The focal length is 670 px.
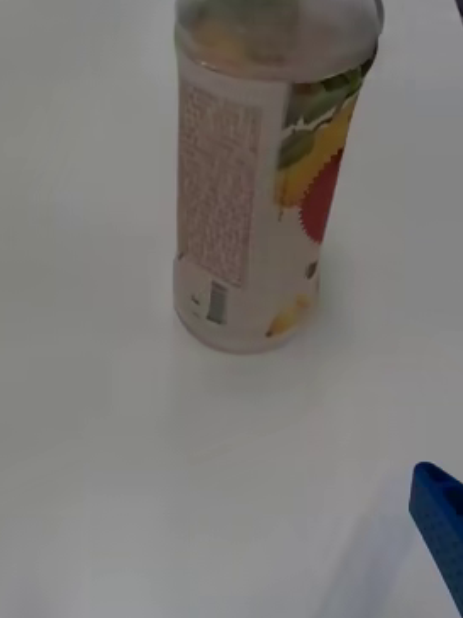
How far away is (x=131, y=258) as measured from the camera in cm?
34.4

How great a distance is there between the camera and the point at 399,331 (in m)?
0.325

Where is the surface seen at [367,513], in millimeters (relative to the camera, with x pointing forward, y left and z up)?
(267, -53, -80)

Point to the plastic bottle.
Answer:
(273,119)

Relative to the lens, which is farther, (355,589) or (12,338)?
(12,338)

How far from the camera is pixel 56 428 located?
0.279 metres

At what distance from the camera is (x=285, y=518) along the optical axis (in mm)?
263

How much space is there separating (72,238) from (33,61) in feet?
0.595

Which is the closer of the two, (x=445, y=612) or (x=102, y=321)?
(x=445, y=612)

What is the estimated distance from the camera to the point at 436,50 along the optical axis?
1.603 feet

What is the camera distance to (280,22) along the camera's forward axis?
19.5 centimetres

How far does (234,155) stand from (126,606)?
16.4cm

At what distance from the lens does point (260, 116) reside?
0.213 m

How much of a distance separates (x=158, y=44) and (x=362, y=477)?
34.4 centimetres

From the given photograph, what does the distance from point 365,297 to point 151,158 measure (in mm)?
153

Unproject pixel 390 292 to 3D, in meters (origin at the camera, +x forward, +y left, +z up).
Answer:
(0.340, -0.079, 0.008)

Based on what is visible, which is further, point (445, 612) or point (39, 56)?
point (39, 56)

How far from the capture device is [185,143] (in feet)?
0.789
